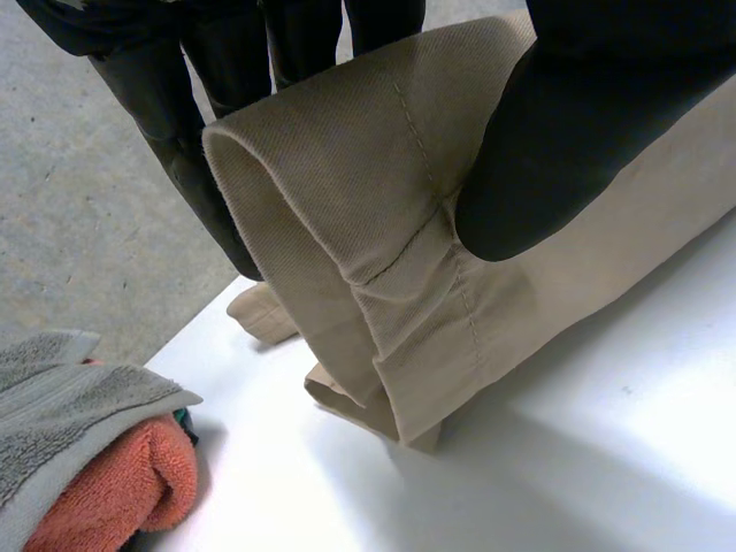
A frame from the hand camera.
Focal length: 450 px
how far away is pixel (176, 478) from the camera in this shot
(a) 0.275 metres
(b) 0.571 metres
a

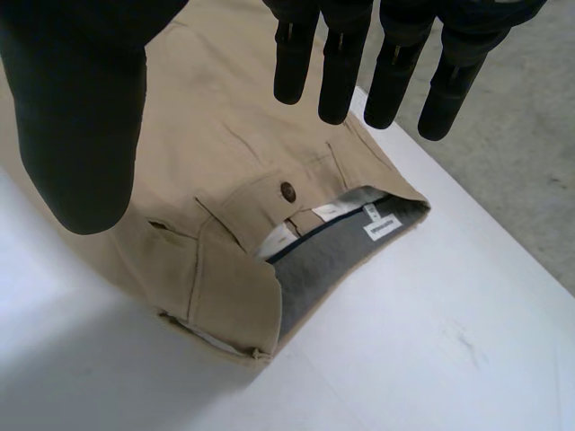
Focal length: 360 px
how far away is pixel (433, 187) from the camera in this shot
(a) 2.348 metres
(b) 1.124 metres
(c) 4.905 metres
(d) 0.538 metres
d

